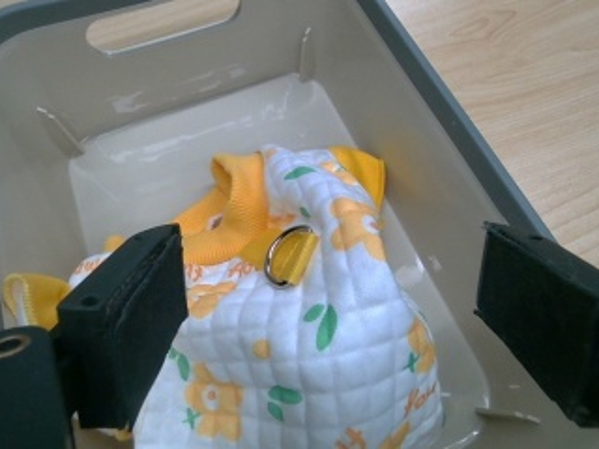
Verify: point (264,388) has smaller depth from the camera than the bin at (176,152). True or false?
True.
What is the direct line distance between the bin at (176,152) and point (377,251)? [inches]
approx 6.7 inches
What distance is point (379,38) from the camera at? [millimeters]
Its depth is about 199 millimeters.
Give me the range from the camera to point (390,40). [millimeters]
Estimated at 191 millimeters.
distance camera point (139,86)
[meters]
Somewhere near 0.240 meters.
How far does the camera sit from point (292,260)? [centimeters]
The camera is 14.9 centimeters from point (292,260).
